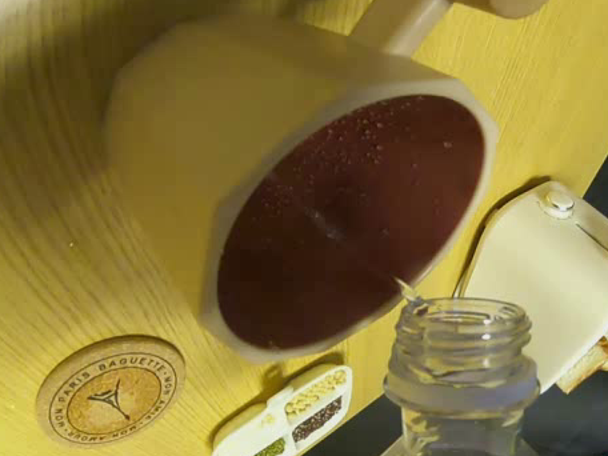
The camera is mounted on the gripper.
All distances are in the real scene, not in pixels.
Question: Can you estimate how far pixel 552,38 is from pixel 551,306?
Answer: 266 mm

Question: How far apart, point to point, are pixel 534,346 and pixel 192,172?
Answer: 414 mm

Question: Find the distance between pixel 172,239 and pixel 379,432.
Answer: 589 mm

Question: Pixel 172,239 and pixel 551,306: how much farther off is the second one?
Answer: 249 mm

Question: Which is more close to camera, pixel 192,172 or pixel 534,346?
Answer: Pixel 192,172

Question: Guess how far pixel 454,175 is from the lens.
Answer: 107 mm

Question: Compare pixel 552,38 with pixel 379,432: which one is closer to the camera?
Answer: Pixel 552,38

